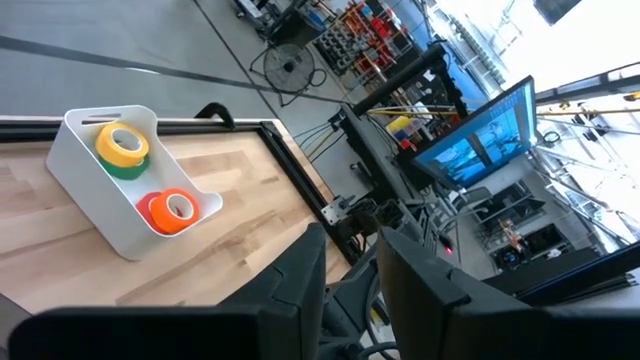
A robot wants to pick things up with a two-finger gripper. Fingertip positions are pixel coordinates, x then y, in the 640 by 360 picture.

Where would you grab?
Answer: [[143, 191], [172, 244]]

